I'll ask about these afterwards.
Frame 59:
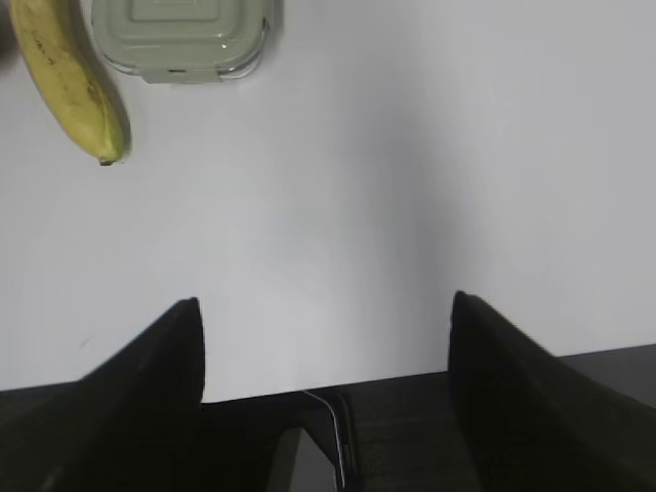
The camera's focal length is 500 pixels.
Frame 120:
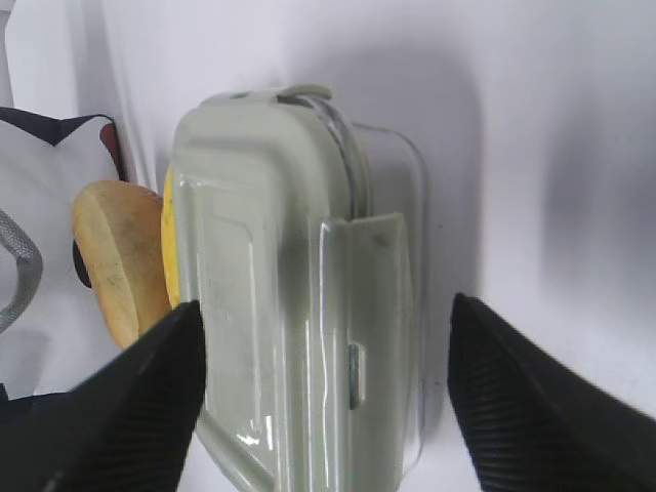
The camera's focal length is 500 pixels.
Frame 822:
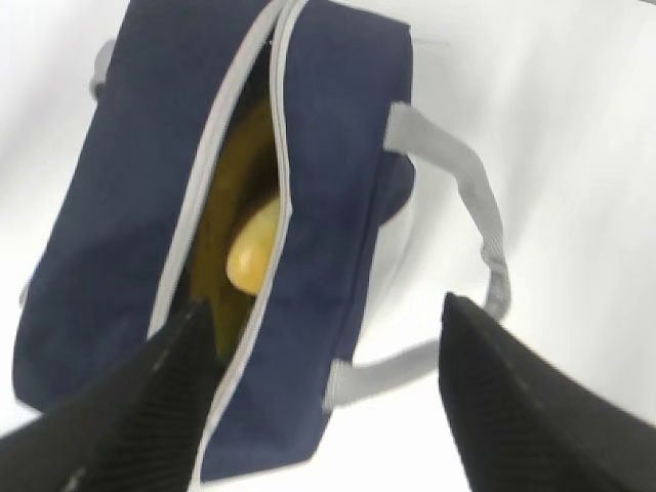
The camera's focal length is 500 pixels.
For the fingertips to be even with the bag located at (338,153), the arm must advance 10.0 cm.
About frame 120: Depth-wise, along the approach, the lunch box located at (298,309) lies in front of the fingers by 2.0 cm.
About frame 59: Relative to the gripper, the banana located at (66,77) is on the left.
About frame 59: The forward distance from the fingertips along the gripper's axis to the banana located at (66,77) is 23.5 cm.
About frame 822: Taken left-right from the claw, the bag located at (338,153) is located 0.7 cm right.
